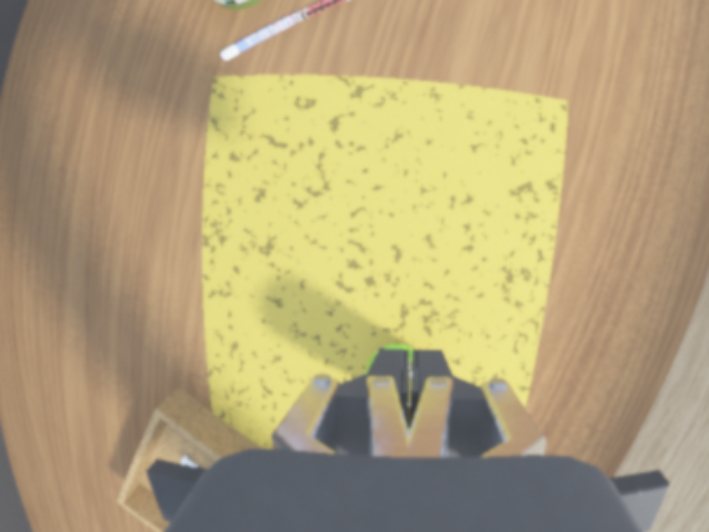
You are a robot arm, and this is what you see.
**Question:** Tell me which of pixel 581,210 and pixel 47,507 is more distant from the lens.
**Answer:** pixel 47,507

**Question:** Pixel 47,507 and pixel 91,476: distance? (Unit: inches) Roughly is fine.
**Answer:** 8

**Question:** What is the distance between the camera and the pencil at pixel 297,19? (Unit: inches) Roughly is fine.
**Answer:** 12

